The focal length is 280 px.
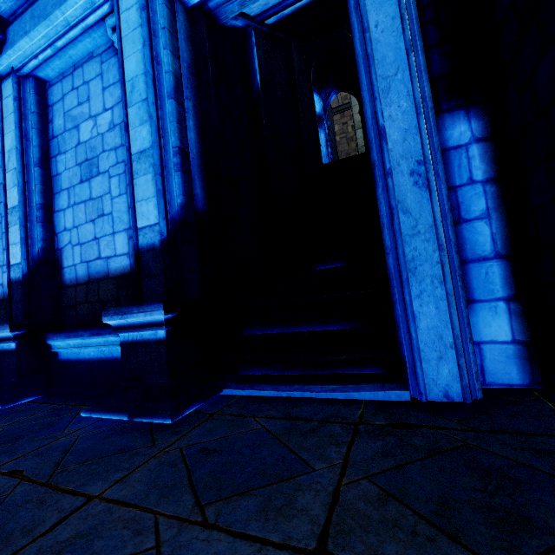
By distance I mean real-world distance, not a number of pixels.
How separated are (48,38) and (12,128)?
1.62 m

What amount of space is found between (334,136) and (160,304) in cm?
1867

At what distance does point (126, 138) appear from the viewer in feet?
12.1

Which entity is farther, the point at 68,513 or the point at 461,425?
the point at 461,425

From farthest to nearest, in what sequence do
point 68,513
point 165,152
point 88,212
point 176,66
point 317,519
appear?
point 88,212 > point 176,66 > point 165,152 > point 68,513 > point 317,519

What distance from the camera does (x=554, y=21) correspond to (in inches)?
71.2

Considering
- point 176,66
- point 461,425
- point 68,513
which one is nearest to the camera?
point 68,513

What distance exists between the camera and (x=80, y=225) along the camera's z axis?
15.3 feet

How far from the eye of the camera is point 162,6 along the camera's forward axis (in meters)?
3.75

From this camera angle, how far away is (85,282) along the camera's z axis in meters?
4.59

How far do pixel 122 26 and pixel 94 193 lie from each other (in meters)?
2.37

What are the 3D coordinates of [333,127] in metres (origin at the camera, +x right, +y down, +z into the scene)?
(3.72, -10.01, 18.45)

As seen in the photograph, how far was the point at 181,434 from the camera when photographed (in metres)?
2.43

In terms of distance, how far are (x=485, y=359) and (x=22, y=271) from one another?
6562mm

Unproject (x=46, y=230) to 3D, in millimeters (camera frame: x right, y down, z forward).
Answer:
(-4021, -822, 4828)

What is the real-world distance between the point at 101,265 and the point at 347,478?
4.47 meters

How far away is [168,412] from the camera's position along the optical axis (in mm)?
2744

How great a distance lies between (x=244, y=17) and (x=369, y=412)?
718 centimetres

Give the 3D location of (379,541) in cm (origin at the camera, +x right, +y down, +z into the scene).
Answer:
(44, 113, 119)

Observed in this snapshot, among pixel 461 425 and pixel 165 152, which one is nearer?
pixel 461 425

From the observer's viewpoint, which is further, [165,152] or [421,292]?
[165,152]

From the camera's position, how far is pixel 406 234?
8.63ft

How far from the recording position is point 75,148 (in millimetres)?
4758
